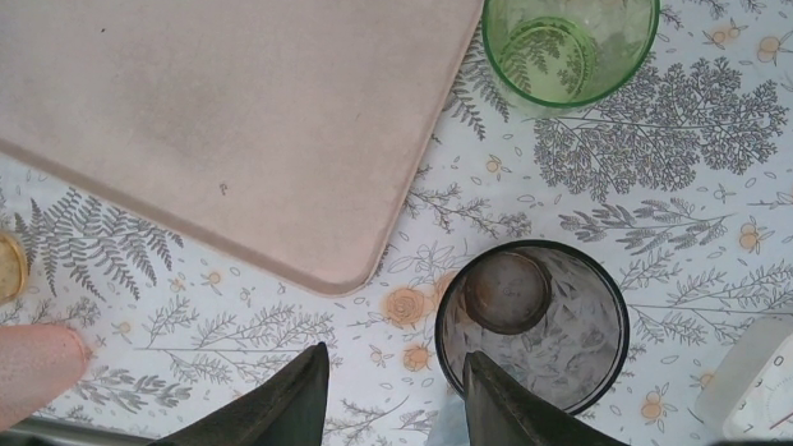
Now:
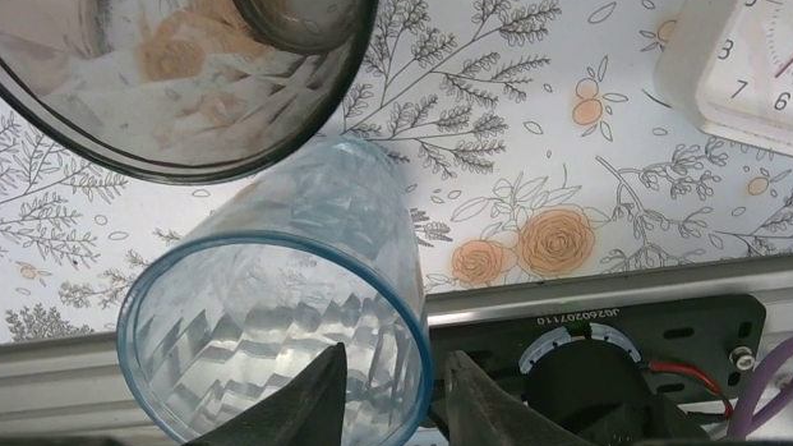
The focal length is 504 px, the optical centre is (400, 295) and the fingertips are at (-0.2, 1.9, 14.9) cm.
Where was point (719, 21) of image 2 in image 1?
[740, 389]
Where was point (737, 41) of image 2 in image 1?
[749, 402]
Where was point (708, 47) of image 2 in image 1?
[733, 401]
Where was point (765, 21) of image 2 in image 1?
[764, 396]
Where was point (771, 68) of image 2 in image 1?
[767, 423]
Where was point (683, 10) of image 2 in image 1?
[717, 372]
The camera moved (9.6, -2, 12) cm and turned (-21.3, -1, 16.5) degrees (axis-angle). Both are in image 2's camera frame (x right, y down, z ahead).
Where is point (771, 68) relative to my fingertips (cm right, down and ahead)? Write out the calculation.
Same point in image 1: (767, 423)
Lens distortion: too large to triangulate
Depth by eye: about 18.7 cm
Right of the camera: about 13.9 cm
Down from the camera: about -8.5 cm
From the fingertips = (right, down, depth) - fingertips = (13.9, -8.5, 18.7) - (-0.2, 1.9, 14.9) = (14.1, -10.4, 3.8) cm
Would closing now pinch that exact spot? no
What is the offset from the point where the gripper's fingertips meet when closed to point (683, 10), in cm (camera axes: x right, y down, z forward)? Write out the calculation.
Same point in image 1: (717, 372)
Lens distortion: small
Without the rotation = (717, 372) rotated by (21.3, 1, -16.5) degrees = (726, 83)
Disparity in y = 83 - 10 = 73 px
Pixels from centre = 83 - 295 = -212 px
Depth = (focal length * move down - pixels from centre * move ahead) / disparity = (504 * (-2) - (-212) * 12) / 73 = (-1008 - (-2544)) / 73 = 1536 / 73 = 21.0 cm
Right of the camera: about 11.9 cm
Down from the camera: about -12.0 cm
From the fingertips = (right, down, depth) - fingertips = (11.9, -12.0, 21.0) - (-0.2, 1.9, 14.9) = (12.1, -13.9, 6.1) cm
Would closing now pinch that exact spot? no
